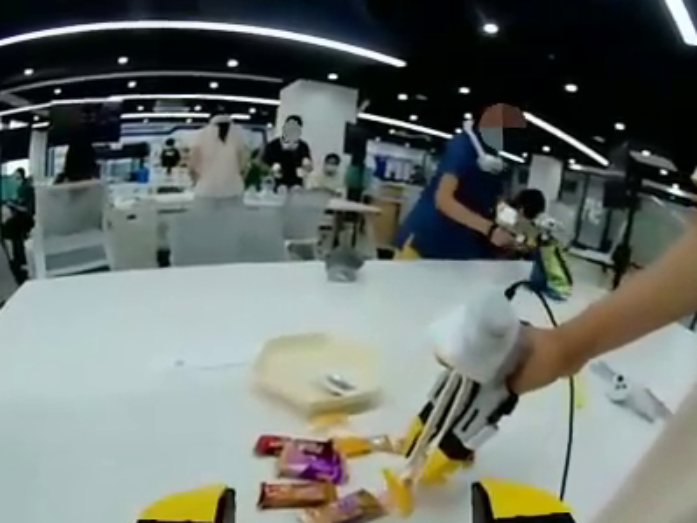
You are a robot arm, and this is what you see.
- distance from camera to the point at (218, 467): 1.2 ft.
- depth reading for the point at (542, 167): 17.8 ft.
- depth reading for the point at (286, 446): 1.3 ft.
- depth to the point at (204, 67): 16.1 ft.
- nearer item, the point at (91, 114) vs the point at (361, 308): The point at (361, 308).
